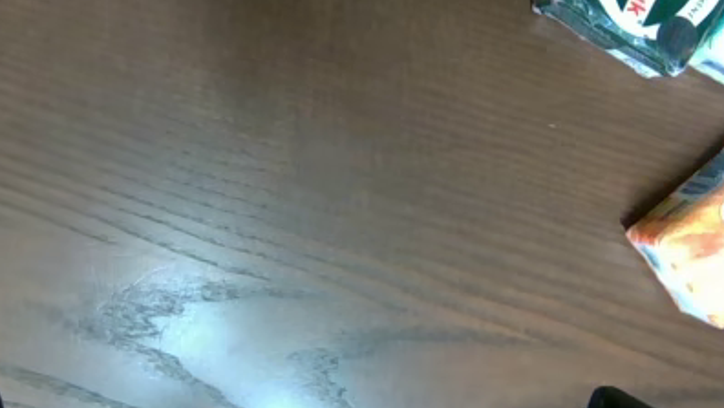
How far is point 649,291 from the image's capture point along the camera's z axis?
0.30 metres

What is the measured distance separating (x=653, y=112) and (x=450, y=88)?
94mm

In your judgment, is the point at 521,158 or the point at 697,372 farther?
the point at 697,372

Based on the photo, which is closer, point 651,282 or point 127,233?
point 127,233

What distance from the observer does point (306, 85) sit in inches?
9.97

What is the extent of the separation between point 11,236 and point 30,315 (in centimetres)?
3.6

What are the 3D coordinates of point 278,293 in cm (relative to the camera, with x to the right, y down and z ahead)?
(-3.8, 4.0, 26.5)

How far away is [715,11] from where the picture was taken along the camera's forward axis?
0.25 metres

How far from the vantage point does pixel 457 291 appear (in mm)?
280

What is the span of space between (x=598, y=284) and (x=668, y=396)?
7.0 cm

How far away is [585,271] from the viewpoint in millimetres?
290

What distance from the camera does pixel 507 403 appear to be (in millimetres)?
294

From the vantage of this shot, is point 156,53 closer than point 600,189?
Yes

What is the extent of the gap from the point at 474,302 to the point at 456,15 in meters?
0.13

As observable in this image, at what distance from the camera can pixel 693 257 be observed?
0.867 feet

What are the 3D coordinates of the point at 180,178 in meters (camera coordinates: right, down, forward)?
(-0.079, -0.011, 0.249)

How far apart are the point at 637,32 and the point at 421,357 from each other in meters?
0.16

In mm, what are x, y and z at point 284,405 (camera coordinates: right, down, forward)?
(-37, 94, 274)

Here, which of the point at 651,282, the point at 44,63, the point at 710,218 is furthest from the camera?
the point at 651,282

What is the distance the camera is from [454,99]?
26.6 cm

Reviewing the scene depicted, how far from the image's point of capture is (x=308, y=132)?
0.26 meters

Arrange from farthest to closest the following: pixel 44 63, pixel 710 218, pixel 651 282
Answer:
pixel 651 282 → pixel 710 218 → pixel 44 63

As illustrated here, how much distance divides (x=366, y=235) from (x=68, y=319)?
139mm
